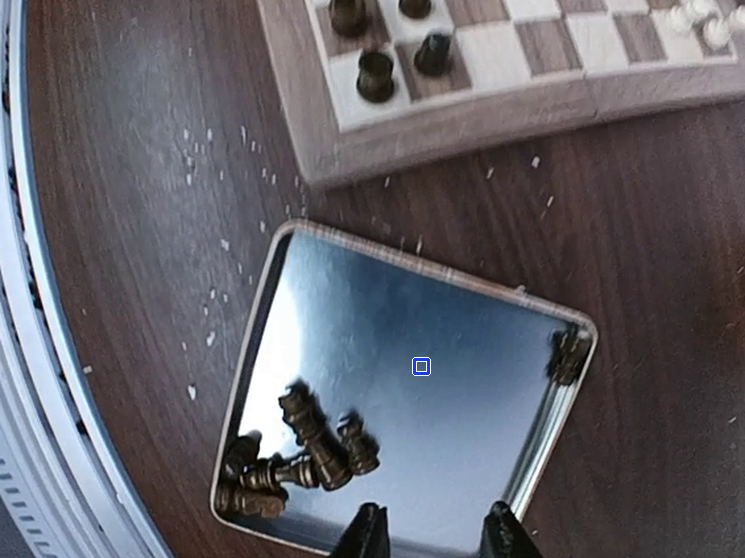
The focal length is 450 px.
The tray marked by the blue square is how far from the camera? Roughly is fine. About 22 centimeters
